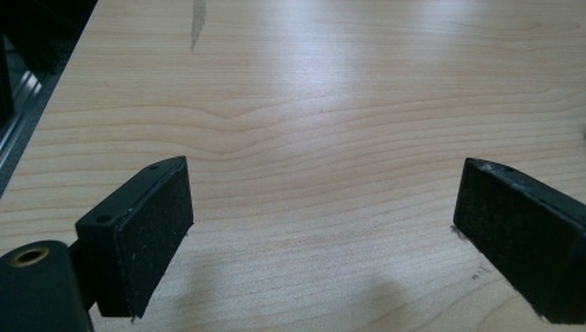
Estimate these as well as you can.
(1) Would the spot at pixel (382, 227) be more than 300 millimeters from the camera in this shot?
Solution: no
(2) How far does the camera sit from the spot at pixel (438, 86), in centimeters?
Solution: approx. 19.7 centimeters
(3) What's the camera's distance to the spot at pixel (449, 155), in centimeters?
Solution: approx. 15.8 centimeters
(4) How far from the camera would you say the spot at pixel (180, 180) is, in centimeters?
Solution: approx. 8.7 centimeters
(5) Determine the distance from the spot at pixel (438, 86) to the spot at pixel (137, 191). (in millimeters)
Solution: approx. 192 millimeters
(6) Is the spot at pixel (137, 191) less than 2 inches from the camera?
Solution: no
